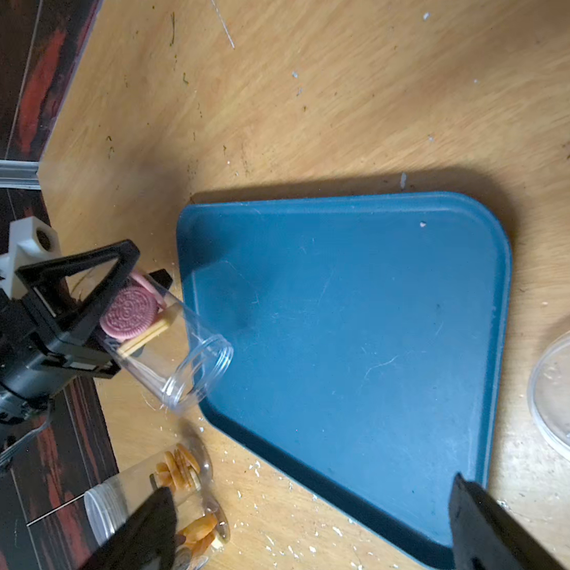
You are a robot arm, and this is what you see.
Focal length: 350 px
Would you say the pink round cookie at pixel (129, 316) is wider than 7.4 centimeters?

Nope

